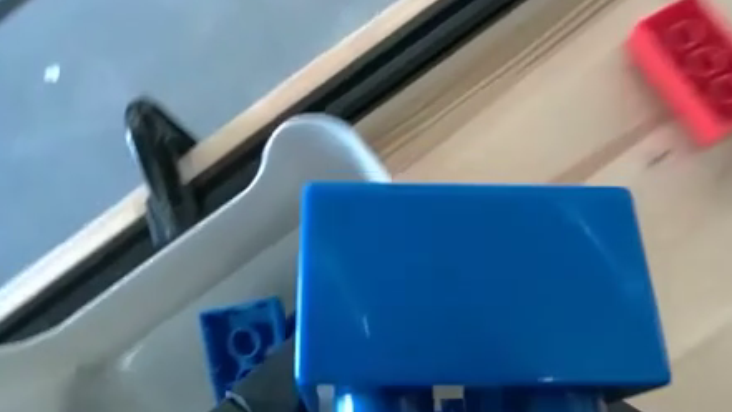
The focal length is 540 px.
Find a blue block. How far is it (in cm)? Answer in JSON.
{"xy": [475, 283], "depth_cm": 6.2}
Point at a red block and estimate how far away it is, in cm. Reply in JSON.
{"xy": [704, 70], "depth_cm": 24.0}
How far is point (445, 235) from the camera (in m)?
0.064
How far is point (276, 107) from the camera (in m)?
0.283
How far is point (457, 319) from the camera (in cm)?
6.0
